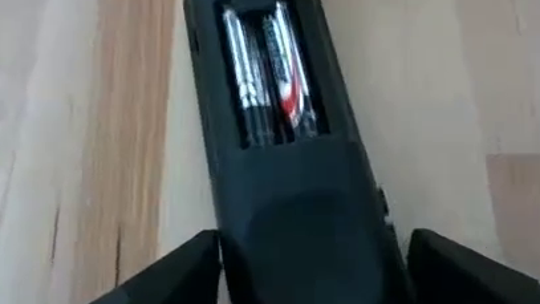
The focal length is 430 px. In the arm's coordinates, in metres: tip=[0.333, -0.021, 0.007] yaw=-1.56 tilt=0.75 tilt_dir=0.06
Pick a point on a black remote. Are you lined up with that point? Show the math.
Black remote: at (293, 197)
Where the gripper would land if lowered vertically: (316, 248)
Gap right in the image ≈ -0.006 m
Gap up in the image ≈ 0.007 m
Image right, in the arm's axes = (cos(yaw), sin(yaw)) = (cos(-1.56), sin(-1.56)) = (0.011, -1.000)
Image up, in the arm's axes = (-sin(yaw), cos(yaw)) = (1.000, 0.011)
Move = gap right * image right + gap up * image up = -0.006 * (0.011, -1.000) + 0.007 * (1.000, 0.011) = (0.007, 0.006) m
Goal = tip + move = (0.333, -0.021) + (0.007, 0.006) = (0.340, -0.015) m
Length of the move = sqrt(0.007^2 + 0.006^2) = 0.009 m
Lined up (within 0.02 m)? 0.009 < 0.02, so yes
